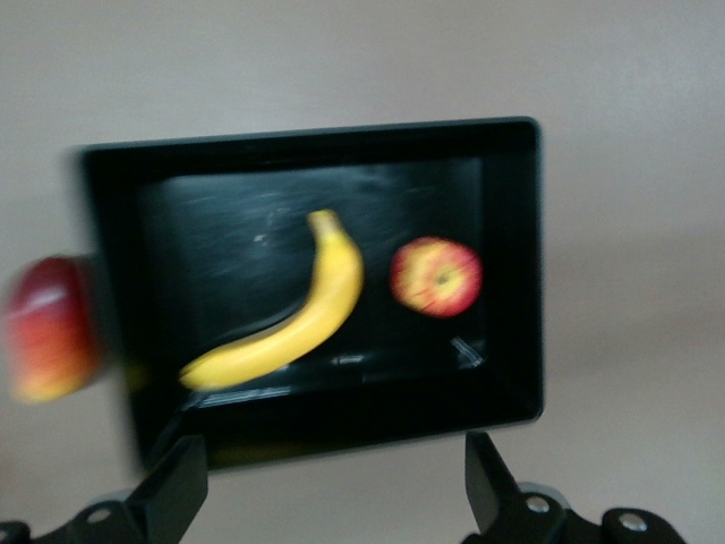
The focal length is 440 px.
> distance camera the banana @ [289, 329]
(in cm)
37.8
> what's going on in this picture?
a gripper's dark fingers are at the bottom edge, in front of a black tray holding a banana and a red and yellow apple, with a blurry red and orange fruit to the left of the tray.
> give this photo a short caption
fruit in and beside a black tray
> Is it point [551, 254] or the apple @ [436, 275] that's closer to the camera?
apple @ [436, 275]
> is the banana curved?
yes, the banana has a clear curve to it.
